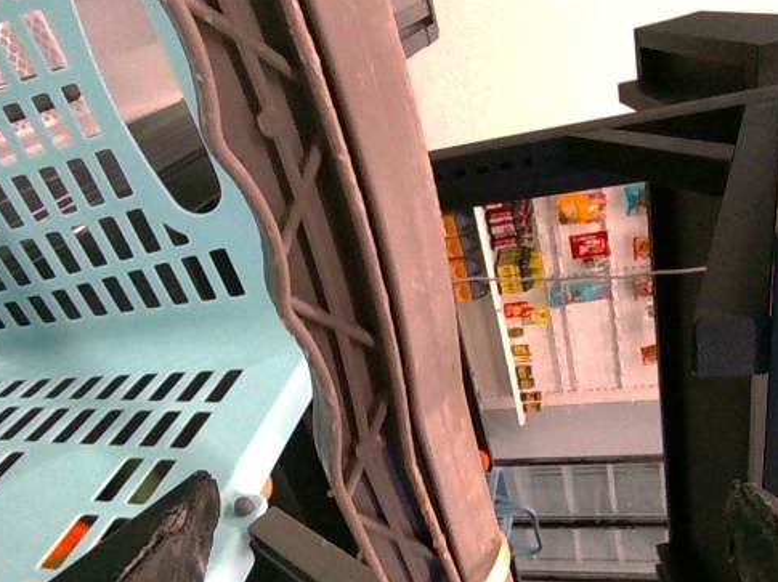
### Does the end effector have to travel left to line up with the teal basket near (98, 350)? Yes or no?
Yes

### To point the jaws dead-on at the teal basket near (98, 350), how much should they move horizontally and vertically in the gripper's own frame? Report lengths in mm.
left: 172 and down: 92

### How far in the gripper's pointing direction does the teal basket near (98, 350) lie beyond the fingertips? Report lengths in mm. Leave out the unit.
213

